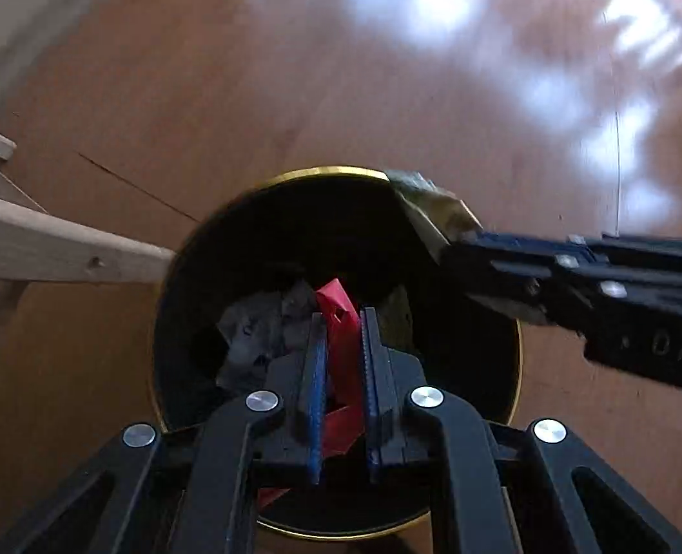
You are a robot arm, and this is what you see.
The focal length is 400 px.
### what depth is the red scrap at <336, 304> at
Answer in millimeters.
114

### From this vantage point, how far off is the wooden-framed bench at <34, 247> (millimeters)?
167

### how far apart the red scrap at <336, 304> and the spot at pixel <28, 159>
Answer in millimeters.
618

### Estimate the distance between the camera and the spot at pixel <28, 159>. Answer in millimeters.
454

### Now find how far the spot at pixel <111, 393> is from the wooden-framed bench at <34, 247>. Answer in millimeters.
325

